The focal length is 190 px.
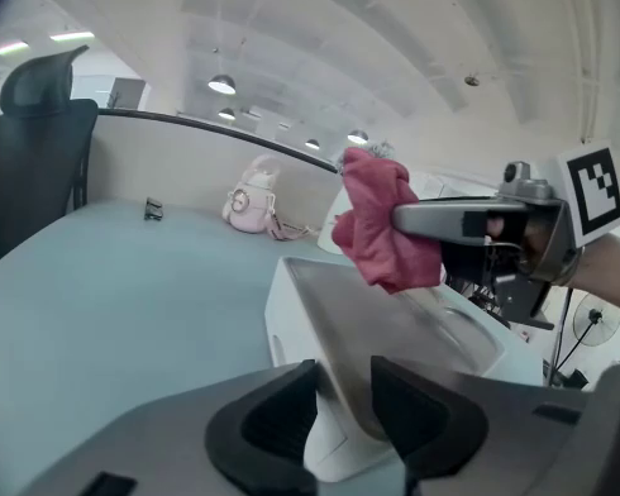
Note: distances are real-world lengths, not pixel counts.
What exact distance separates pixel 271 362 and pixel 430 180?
5.148 metres

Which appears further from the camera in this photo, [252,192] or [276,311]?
[252,192]

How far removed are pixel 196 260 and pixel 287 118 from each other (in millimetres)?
5973

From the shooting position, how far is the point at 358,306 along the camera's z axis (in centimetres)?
15.4

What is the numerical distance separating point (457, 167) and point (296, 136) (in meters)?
4.290

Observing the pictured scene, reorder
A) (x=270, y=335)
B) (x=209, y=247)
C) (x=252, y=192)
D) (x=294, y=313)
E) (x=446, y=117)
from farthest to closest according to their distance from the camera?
(x=446, y=117) > (x=252, y=192) > (x=209, y=247) > (x=270, y=335) > (x=294, y=313)

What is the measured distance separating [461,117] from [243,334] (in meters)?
4.725

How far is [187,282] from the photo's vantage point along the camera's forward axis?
0.256 m

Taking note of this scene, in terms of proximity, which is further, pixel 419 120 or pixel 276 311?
pixel 419 120

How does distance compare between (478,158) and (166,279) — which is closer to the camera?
(166,279)

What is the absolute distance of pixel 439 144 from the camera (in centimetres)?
312.3

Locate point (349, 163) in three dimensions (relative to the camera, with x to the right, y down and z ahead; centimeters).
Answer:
(3.7, -8.3, 17.7)

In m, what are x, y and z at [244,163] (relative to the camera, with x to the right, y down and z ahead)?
(-0.202, -0.255, 0.558)

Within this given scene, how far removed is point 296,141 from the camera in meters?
5.284

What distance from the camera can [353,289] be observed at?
0.594ft

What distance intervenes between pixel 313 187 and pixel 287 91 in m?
5.226

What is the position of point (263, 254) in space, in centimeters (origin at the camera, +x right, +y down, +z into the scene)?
(-10.1, 1.5, 41.6)

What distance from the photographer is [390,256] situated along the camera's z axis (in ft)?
0.513

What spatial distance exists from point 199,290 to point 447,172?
165.81 inches

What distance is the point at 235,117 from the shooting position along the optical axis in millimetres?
4775

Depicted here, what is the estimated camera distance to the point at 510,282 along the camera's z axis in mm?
101

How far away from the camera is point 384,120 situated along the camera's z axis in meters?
4.154

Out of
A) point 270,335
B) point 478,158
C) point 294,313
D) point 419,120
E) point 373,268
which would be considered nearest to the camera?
point 294,313
